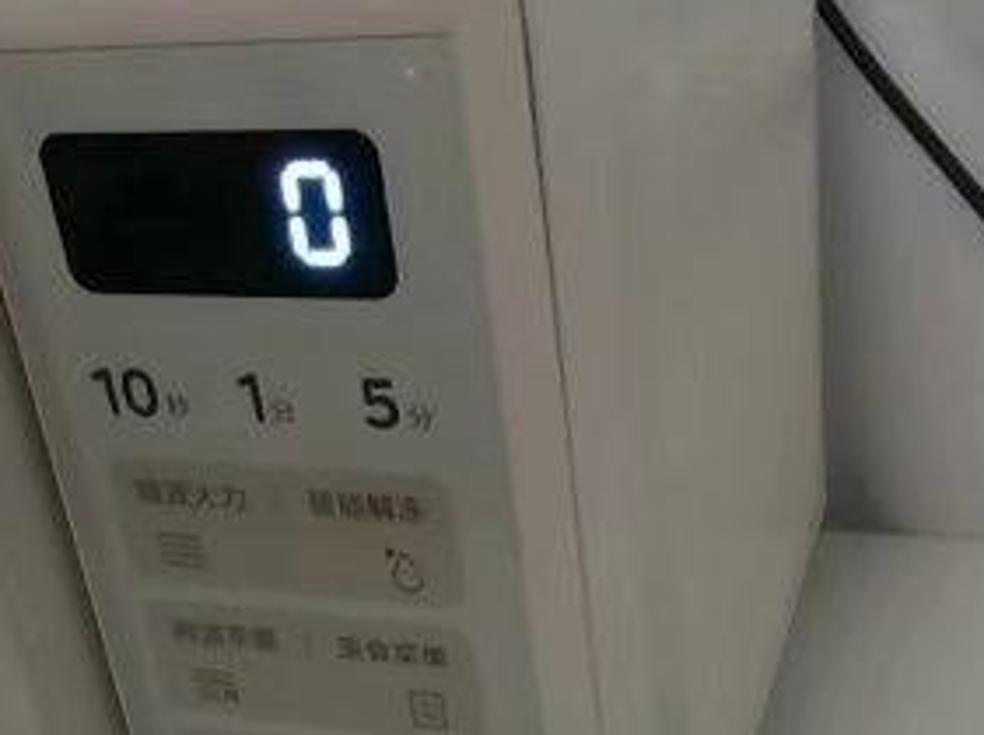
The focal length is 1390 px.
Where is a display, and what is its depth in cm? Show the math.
Location: (190, 215)
Opposite edges: (217, 134), (217, 295)
Size in the image = 295 - 134 = 161 px
Actual size: about 2.3 cm
Distance = focal length * actual size / size in the image = 1390 * 2.3 / 161 = 19.9 cm
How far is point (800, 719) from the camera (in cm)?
42.5
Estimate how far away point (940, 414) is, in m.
0.497
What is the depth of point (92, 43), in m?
0.182
